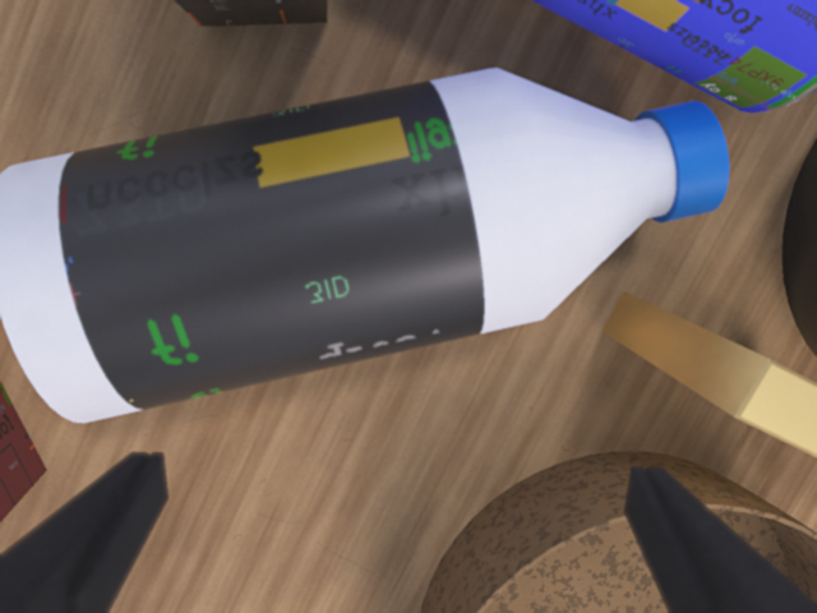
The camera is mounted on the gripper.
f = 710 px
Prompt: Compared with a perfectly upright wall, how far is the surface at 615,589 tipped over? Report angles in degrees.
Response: 90 deg.

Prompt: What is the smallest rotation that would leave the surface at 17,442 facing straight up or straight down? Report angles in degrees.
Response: 90 deg.

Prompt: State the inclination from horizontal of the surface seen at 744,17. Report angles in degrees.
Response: 46 deg.

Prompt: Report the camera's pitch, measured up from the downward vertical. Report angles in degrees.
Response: 14 deg.

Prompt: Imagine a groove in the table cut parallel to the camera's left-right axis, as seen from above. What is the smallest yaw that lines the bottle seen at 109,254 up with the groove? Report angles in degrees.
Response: 11 deg.

